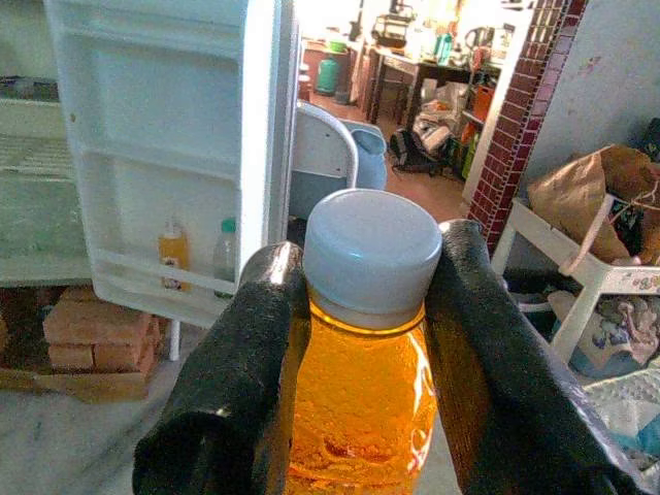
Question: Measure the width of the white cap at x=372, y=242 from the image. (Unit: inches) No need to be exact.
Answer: 1 in wide.

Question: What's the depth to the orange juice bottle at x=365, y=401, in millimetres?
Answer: 98 mm or so.

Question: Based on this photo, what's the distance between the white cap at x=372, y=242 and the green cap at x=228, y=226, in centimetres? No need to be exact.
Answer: It's about 78 cm.

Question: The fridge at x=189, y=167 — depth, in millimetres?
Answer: 741 mm.

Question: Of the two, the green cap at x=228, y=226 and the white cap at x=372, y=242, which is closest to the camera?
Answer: That's the white cap.

